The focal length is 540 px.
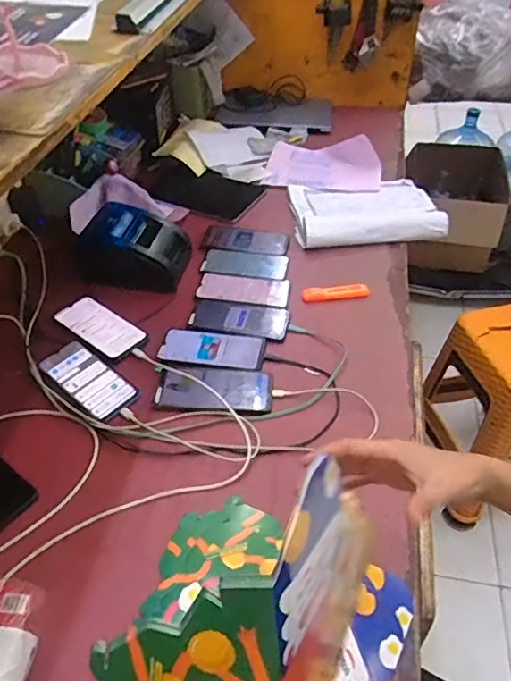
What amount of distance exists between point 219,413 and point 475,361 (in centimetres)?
84.8

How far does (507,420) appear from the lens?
128.5cm

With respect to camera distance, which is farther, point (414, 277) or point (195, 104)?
point (414, 277)

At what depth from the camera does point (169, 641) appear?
1.075 ft

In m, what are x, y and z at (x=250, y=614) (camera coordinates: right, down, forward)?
(-0.003, 0.152, 0.301)

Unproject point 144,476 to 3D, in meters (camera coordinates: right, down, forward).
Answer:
(-0.144, 0.177, 0.705)

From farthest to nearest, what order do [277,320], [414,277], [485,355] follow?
[414,277] > [485,355] > [277,320]

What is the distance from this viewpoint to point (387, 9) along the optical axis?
1.496 meters

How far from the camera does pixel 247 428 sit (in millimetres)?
749

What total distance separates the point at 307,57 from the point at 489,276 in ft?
3.880

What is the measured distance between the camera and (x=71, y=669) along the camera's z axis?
55.6 centimetres

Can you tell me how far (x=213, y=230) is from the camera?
111.7 centimetres

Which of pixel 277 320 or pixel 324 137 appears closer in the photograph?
pixel 277 320

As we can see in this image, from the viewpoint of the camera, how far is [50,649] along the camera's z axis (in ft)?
1.821

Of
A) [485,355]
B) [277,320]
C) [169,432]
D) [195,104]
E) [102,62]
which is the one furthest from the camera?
[195,104]

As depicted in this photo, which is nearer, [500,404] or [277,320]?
[277,320]

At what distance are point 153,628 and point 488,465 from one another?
0.275 meters

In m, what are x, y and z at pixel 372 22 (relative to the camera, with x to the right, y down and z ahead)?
(0.327, -0.884, 1.511)

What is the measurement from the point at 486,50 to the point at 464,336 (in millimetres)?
867

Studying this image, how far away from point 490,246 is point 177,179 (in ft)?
4.636

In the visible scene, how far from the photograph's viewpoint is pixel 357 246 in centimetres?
110.9

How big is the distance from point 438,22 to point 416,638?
164.3 cm

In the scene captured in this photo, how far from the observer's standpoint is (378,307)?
982mm
